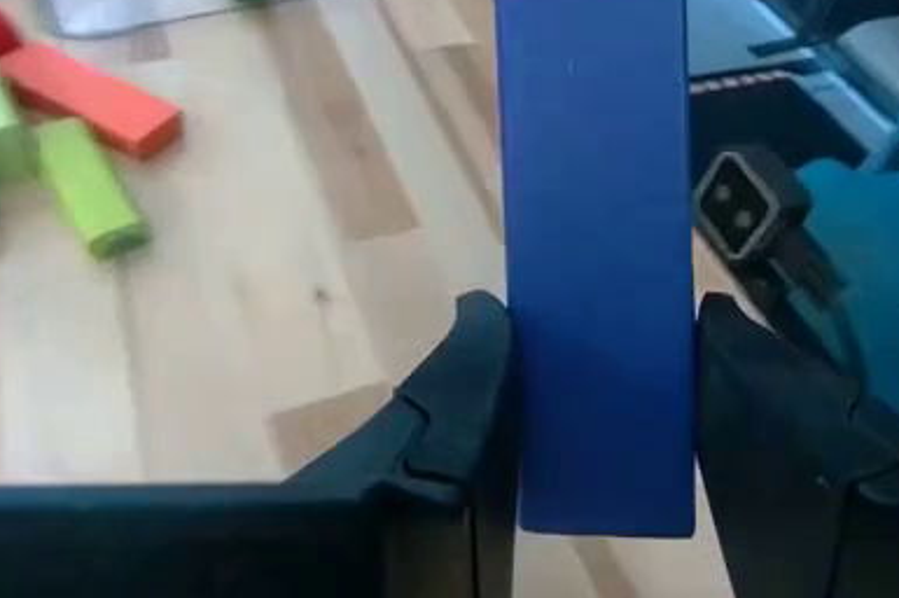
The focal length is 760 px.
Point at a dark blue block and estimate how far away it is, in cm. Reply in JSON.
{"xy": [594, 73], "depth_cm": 9.2}
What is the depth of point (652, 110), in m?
0.09
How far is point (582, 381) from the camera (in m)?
0.10
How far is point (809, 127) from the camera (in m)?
1.87
